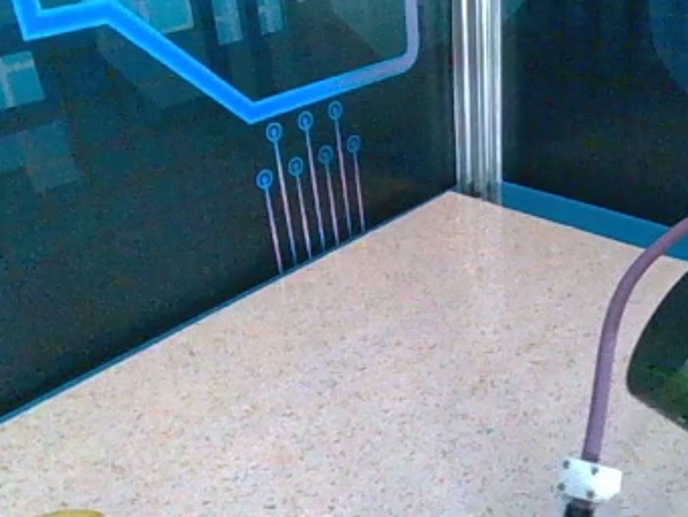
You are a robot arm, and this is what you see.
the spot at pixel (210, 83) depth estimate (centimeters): 66
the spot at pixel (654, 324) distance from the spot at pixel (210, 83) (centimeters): 48
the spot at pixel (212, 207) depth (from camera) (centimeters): 69
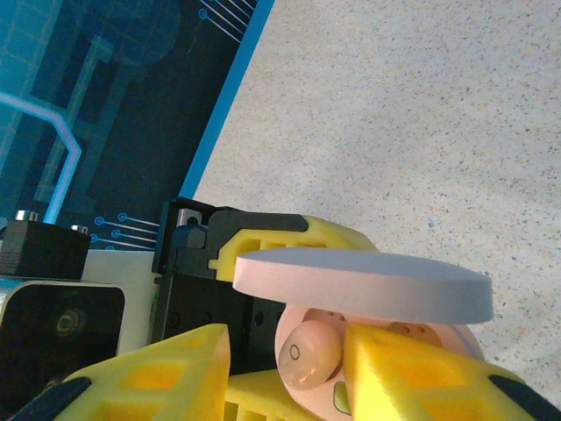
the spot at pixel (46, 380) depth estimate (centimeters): 9
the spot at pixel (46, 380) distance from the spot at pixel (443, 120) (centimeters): 41
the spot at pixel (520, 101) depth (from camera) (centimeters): 34
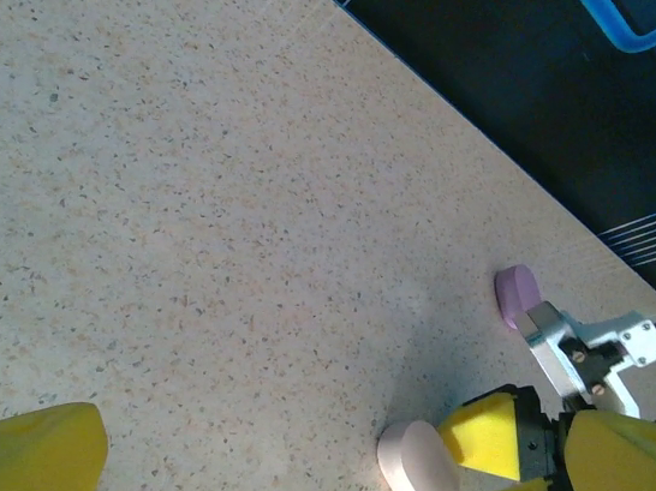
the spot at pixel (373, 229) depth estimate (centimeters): 36
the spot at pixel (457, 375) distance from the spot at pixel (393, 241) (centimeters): 12
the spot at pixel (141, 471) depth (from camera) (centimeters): 20
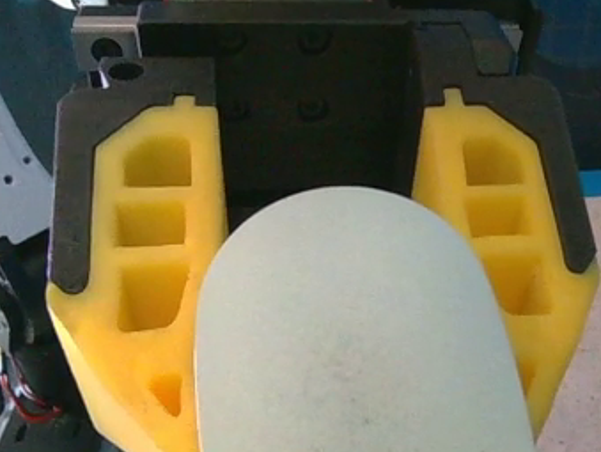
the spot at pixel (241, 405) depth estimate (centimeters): 8
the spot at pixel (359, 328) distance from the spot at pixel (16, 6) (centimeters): 72
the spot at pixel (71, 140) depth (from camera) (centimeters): 12
